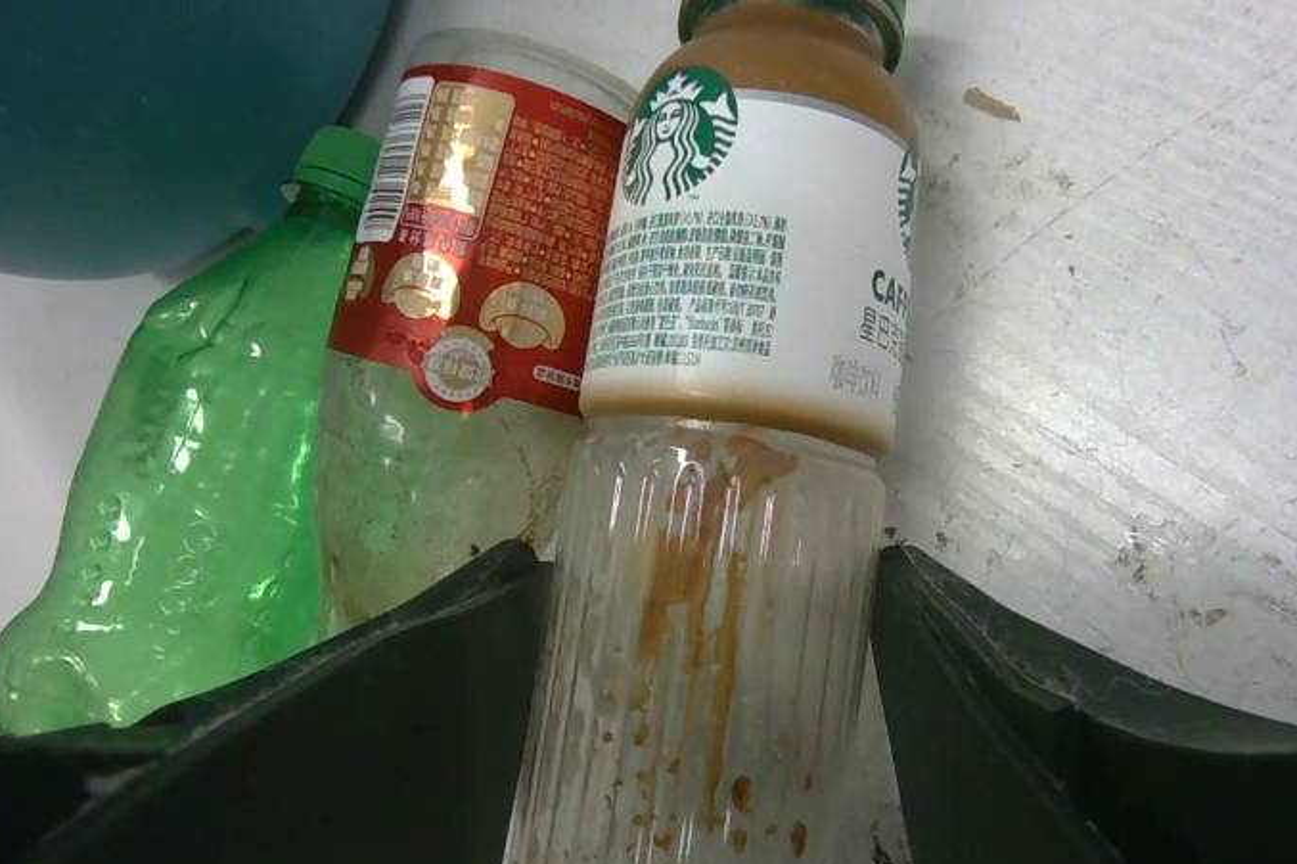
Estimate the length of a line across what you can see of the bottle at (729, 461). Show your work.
True size ≈ 4.5 cm
Endpoints: (583, 443), (880, 481)
Apparent size = sqrt((880 - 583)^2 + (481 - 443)^2) = 299 px
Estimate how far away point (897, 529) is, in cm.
15.3
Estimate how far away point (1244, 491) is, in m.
0.13
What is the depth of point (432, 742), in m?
0.09
